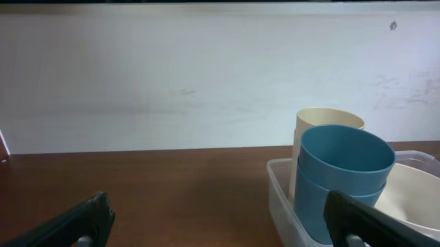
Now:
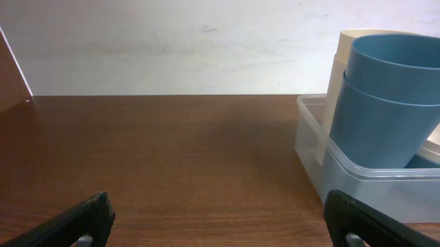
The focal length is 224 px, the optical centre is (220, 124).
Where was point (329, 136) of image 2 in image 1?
[293, 210]
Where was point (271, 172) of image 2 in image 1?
[247, 236]
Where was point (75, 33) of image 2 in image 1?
[61, 96]
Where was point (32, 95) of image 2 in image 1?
[9, 153]
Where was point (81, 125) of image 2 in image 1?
[60, 189]
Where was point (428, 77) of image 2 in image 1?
[355, 177]
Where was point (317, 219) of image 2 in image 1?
out of view
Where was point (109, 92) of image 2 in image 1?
[91, 149]
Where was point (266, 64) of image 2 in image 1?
[242, 120]
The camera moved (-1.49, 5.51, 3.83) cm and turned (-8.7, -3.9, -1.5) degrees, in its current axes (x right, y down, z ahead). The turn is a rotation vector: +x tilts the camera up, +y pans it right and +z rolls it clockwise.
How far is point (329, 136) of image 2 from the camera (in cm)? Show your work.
Same point in image 1: (293, 210)
Lens distortion: small
Without the rotation = (293, 210) rotated by (8.7, 3.9, 1.5) degrees = (305, 176)
Parallax in y = 176 - 136 = 40 px
Pixels from centre = 176 - 124 = 52 px
Depth = (focal length * move down - pixels from centre * move ahead) / parallax = (224 * 5.51 - 52 * 3.83) / 40 = (1234.24 - 199.16) / 40 = 1035.08 / 40 = 25.9 cm
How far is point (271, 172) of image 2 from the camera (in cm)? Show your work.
Same point in image 1: (247, 236)
Lens distortion: small
Without the rotation = (247, 236) rotated by (8.7, 3.9, 1.5) degrees = (258, 198)
Parallax in y = 198 - 172 = 26 px
Pixels from centre = 198 - 124 = 74 px
Depth = (focal length * move down - pixels from centre * move ahead) / parallax = (224 * 5.51 - 74 * 3.83) / 26 = (1234.24 - 283.42) / 26 = 950.82 / 26 = 36.6 cm
